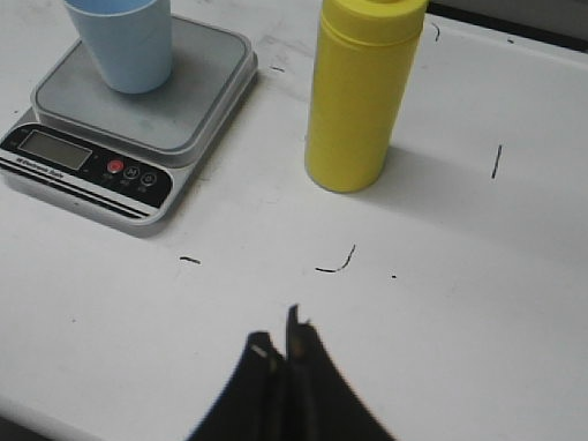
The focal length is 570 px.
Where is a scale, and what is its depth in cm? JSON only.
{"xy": [113, 156], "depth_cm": 43.5}
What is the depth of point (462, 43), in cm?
54.8
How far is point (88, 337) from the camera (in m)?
0.377
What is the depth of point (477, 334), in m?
0.382
